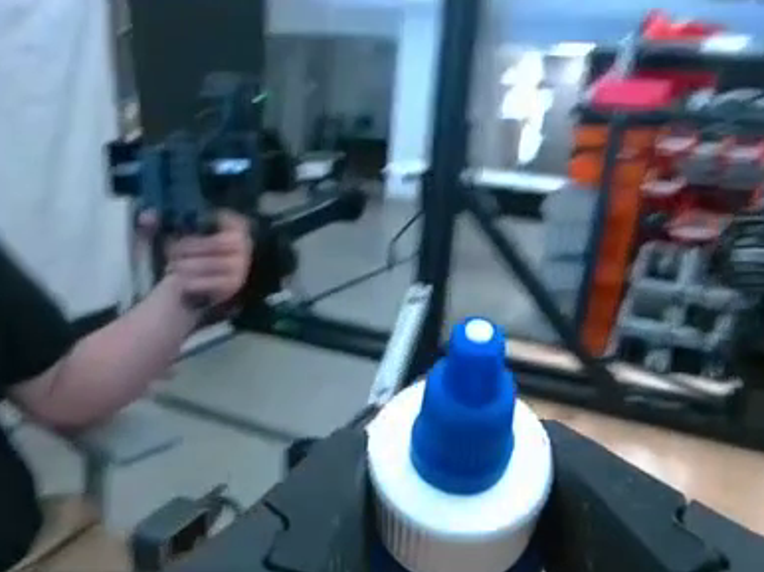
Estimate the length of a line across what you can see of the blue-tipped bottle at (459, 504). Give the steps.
Physical size ≈ 2.2 cm
Endpoints: (376, 501), (540, 507)
Apparent size = √((540 - 376)² + (507 - 501)²) = 164 px
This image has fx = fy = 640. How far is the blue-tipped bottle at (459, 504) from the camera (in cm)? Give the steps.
Depth = focal length · physical size / apparent size = 640 · 2.2 / 164 = 8.6 cm
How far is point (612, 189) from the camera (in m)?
2.366
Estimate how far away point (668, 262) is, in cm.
218.9
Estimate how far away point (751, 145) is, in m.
1.949
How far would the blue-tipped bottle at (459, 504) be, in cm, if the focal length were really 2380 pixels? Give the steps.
Depth = focal length · physical size / apparent size = 2380 · 2.2 / 164 = 31.9 cm
